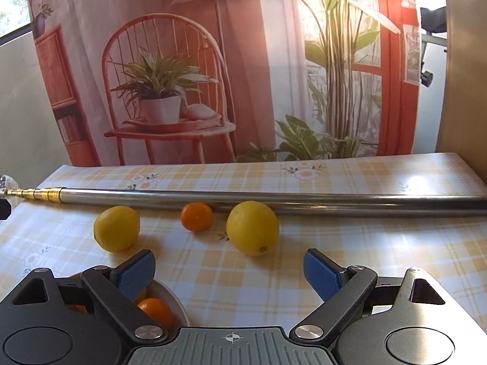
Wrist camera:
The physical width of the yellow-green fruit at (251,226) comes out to 0.057m.
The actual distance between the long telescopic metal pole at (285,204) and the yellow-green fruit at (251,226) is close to 0.077m.
